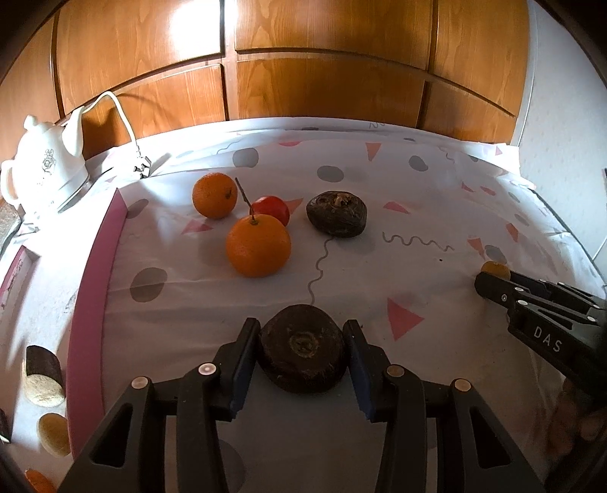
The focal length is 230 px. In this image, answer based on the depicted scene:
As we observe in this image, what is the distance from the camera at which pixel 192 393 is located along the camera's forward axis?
6.0 cm

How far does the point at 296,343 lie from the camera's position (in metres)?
0.096

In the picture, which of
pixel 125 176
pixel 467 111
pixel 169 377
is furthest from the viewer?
pixel 467 111

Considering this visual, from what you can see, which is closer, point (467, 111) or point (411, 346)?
point (411, 346)

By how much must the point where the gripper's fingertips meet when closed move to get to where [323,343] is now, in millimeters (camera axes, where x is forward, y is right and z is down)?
(-33, 10, 0)

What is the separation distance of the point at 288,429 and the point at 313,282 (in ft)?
0.289

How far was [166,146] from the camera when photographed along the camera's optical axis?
1.034 ft

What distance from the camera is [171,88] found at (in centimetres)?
27.1

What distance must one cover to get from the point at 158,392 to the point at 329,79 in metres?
0.463

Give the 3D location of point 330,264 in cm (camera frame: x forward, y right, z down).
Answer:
(15.8, 2.0, 0.0)

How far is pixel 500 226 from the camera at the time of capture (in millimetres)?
210

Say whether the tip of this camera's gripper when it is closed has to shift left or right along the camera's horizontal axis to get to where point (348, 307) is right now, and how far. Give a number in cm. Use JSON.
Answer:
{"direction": "right", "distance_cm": 2.8}

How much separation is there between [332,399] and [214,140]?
391 mm

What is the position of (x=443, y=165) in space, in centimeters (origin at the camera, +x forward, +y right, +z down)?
(27.9, 21.3, -14.9)

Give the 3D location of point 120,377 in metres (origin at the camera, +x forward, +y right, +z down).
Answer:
(0.089, -0.101, 0.063)

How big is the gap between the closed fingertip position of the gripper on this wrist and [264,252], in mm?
47

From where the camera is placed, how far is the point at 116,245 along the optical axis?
15.6cm

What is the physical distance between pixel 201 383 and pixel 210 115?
425 millimetres

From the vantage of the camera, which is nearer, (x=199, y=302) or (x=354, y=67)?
(x=199, y=302)

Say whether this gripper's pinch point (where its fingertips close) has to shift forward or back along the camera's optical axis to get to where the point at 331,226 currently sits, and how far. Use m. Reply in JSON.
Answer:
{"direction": "forward", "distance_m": 0.042}

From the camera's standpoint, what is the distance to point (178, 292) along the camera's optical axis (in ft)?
0.436

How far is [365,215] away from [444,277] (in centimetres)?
7.9

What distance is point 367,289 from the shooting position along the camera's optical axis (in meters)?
0.144

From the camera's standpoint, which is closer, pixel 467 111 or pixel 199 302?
pixel 199 302

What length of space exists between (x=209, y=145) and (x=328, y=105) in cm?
22.4

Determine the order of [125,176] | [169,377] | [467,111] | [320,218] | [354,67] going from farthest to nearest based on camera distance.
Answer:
[467,111], [354,67], [125,176], [320,218], [169,377]

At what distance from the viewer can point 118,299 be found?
12.3cm
